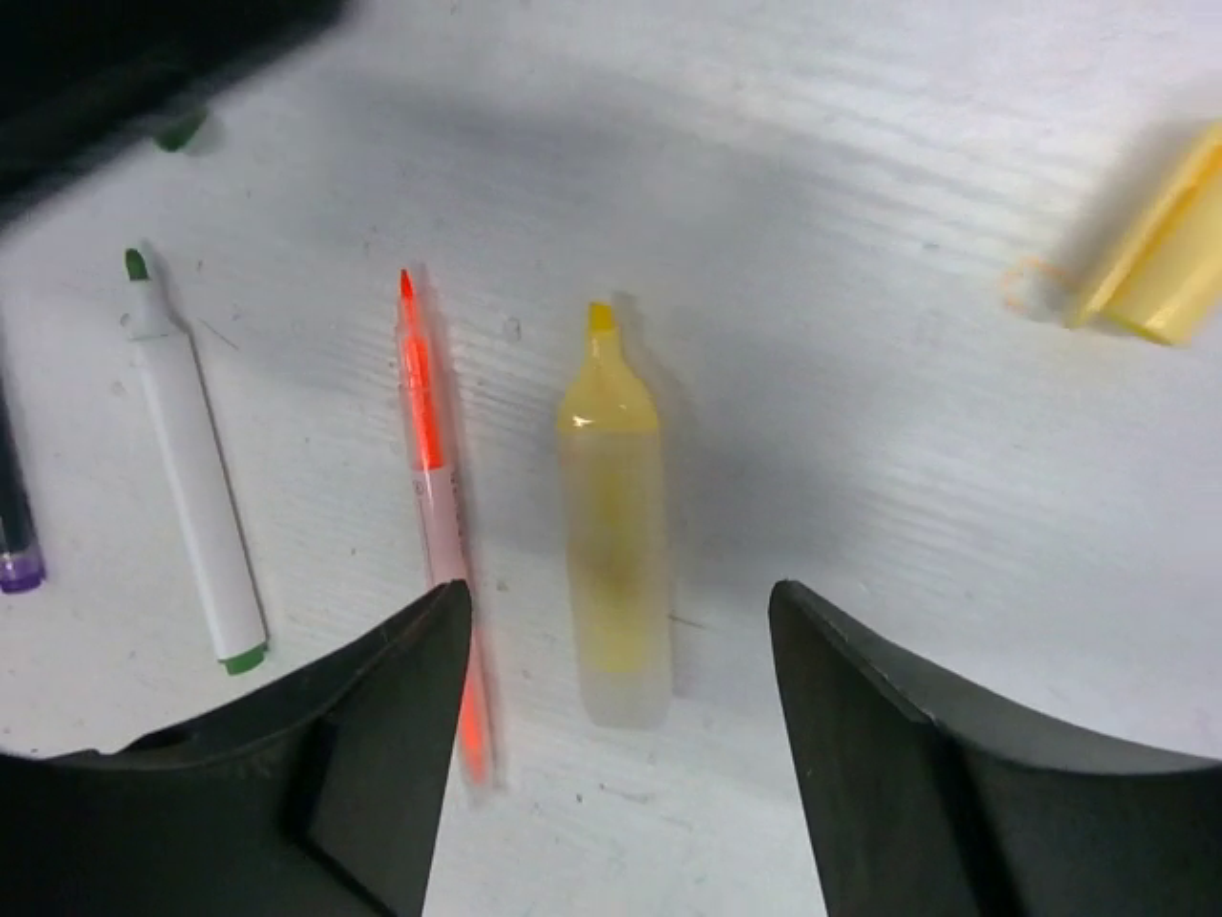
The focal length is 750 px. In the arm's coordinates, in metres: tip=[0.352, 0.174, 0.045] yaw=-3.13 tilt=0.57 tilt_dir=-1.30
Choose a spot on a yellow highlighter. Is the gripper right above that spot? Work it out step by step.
Yellow highlighter: pixel (608, 430)
Going straight down, the gripper lands at: (636, 518)
Error right in the picture ≈ -0.007 m
Error up in the picture ≈ 0.020 m
Picture right, in the arm's axes = (cos(yaw), sin(yaw)) = (cos(-3.13), sin(-3.13)) = (-1.000, -0.012)
Picture up, in the arm's axes = (-sin(yaw), cos(yaw)) = (0.012, -1.000)
Move = error right * picture right + error up * picture up = -0.007 * (-1.000, -0.012) + 0.020 * (0.012, -1.000) = (0.007, -0.020) m
Target = tip + move = (0.352, 0.174) + (0.007, -0.020) = (0.359, 0.154) m
Length of the move = sqrt(0.007^2 + (-0.020)^2) = 0.021 m
Lined up (within 0.02 m)? 0.021 >= 0.02, so no
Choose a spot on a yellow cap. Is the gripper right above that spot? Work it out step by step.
Yellow cap: pixel (1156, 287)
Going straight down, the gripper lands at: (636, 518)
Error right in the picture ≈ 0.099 m
Error up in the picture ≈ 0.052 m
Picture right, in the arm's axes = (cos(yaw), sin(yaw)) = (cos(-3.13), sin(-3.13)) = (-1.000, -0.012)
Picture up, in the arm's axes = (-sin(yaw), cos(yaw)) = (0.012, -1.000)
Move = error right * picture right + error up * picture up = 0.099 * (-1.000, -0.012) + 0.052 * (0.012, -1.000) = (-0.098, -0.053) m
Target = tip + move = (0.352, 0.174) + (-0.098, -0.053) = (0.254, 0.121) m
Length of the move = sqrt((-0.098)^2 + (-0.053)^2) = 0.111 m
Lined up (within 0.02 m)? 0.111 >= 0.02, so no
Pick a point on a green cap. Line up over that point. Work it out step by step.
Green cap: pixel (252, 658)
Going straight down, the gripper lands at: (636, 518)
Error right in the picture ≈ -0.108 m
Error up in the picture ≈ -0.050 m
Picture right, in the arm's axes = (cos(yaw), sin(yaw)) = (cos(-3.13), sin(-3.13)) = (-1.000, -0.012)
Picture up, in the arm's axes = (-sin(yaw), cos(yaw)) = (0.012, -1.000)
Move = error right * picture right + error up * picture up = -0.108 * (-1.000, -0.012) + (-0.050) * (0.012, -1.000) = (0.107, 0.051) m
Target = tip + move = (0.352, 0.174) + (0.107, 0.051) = (0.459, 0.225) m
Length of the move = sqrt(0.107^2 + 0.051^2) = 0.119 m
Lined up before moving (within 0.02 m)? 0.119 >= 0.02, so no
